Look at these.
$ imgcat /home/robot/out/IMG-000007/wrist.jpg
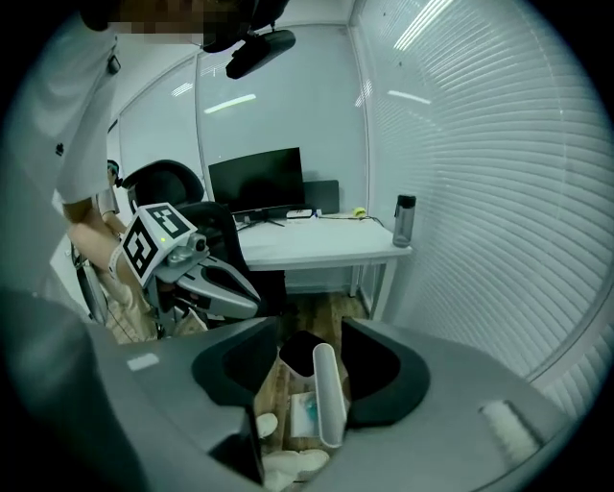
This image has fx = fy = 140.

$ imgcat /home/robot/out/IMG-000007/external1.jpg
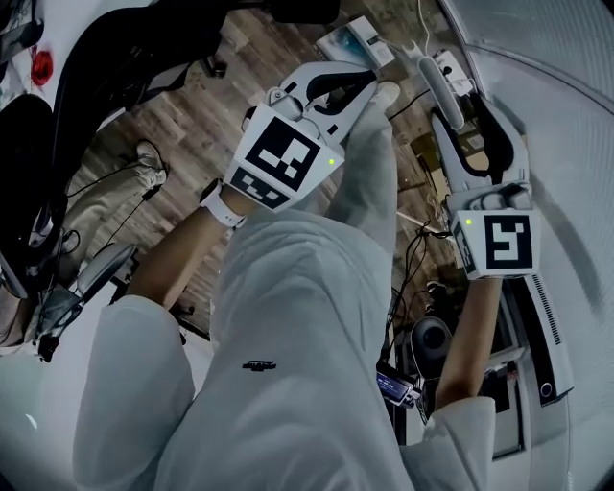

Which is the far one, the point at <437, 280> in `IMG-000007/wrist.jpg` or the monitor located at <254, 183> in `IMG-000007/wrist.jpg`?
The monitor located at <254, 183> in `IMG-000007/wrist.jpg`
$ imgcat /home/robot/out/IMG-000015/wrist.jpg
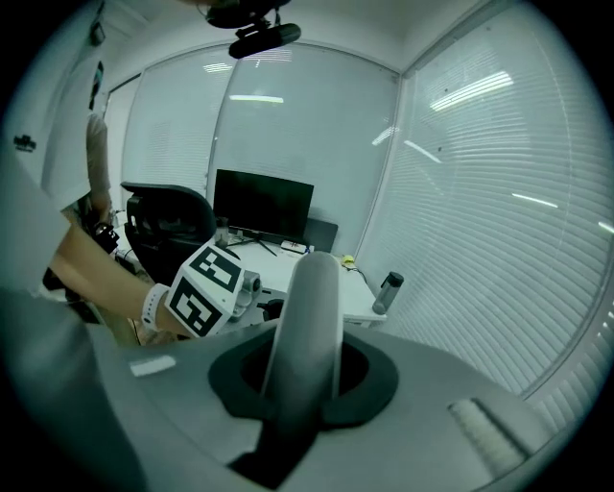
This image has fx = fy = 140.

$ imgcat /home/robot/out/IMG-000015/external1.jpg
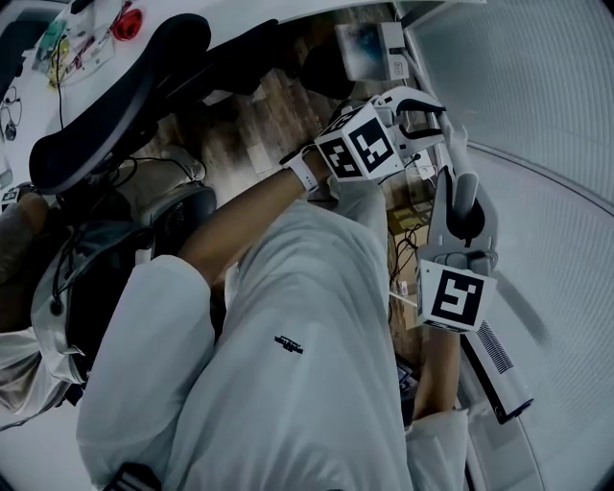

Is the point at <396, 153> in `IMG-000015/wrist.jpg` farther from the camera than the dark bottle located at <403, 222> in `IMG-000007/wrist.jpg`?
Yep
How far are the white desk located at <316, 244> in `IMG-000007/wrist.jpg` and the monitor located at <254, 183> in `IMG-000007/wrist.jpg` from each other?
57.5 cm
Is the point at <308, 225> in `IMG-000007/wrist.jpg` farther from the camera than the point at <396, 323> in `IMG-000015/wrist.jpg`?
Yep
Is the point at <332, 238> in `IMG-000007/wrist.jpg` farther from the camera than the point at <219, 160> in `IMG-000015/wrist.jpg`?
Nope
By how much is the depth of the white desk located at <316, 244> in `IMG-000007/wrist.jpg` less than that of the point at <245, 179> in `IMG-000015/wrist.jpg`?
13.4 cm
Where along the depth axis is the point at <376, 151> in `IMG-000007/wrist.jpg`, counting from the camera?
83.7 cm
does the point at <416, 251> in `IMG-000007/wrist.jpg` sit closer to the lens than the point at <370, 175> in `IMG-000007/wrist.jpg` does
Yep
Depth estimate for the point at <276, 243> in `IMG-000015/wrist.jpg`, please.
100.0 cm
